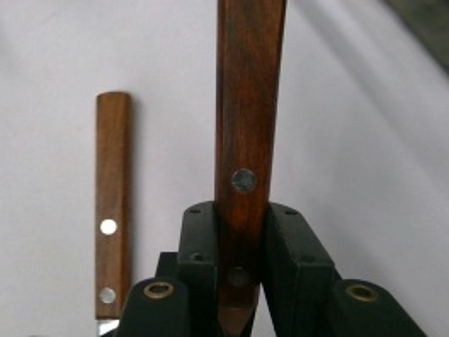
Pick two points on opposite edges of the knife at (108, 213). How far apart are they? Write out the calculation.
Actual size ≈ 1.4 cm
Endpoints: (96, 213), (128, 213)
Size in the image = 128 - 96 = 32 px
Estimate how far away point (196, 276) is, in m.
0.074
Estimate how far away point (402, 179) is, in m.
0.146
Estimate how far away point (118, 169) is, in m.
0.154
